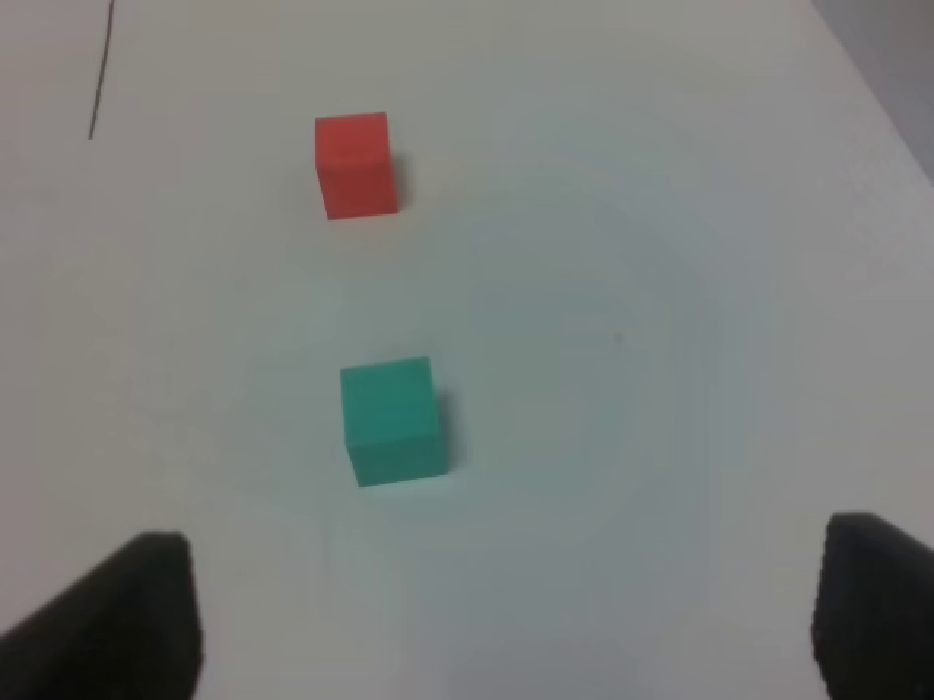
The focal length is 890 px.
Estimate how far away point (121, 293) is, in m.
0.48
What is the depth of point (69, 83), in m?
0.60
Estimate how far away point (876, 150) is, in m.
0.55
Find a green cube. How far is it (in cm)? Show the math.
Pixel: (394, 441)
Opposite edges: (383, 363), (399, 480)
Apparent size = √((399 − 383)² + (480 − 363)²) = 118 px
True size ≈ 5.3 cm
Depth = focal length × true size / apparent size = 890 × 5.3 / 118 = 40.0 cm
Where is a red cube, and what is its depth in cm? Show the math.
Pixel: (352, 145)
Opposite edges: (348, 116), (361, 216)
Apparent size = √((361 − 348)² + (216 − 116)²) = 101 px
True size ≈ 5.5 cm
Depth = focal length × true size / apparent size = 890 × 5.5 / 101 = 48.5 cm
